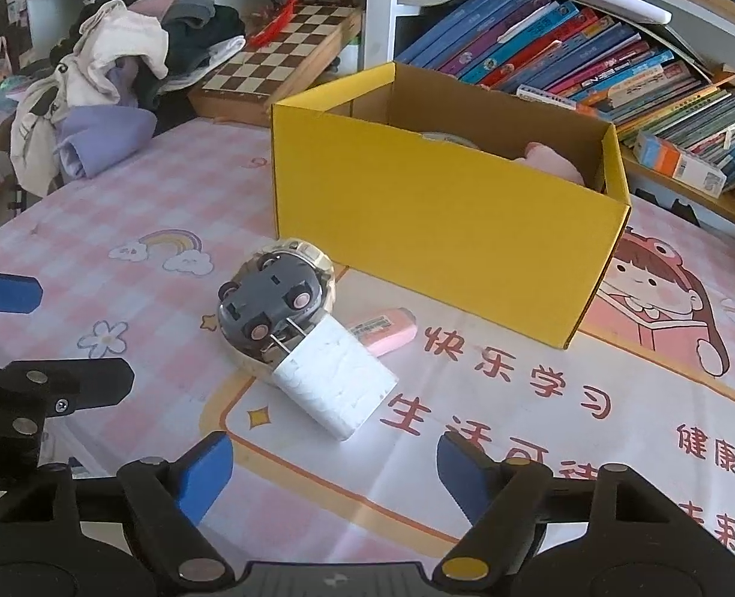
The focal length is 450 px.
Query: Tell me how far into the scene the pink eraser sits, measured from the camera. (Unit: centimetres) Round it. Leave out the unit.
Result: 28
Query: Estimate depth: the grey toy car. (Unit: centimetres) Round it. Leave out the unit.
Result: 25
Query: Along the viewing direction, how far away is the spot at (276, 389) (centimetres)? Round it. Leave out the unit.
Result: 25
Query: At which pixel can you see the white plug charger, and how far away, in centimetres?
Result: (333, 387), 22 centimetres
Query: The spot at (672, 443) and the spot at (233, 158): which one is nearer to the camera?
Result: spot at (672, 443)
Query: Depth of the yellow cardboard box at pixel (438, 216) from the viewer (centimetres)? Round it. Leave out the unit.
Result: 28
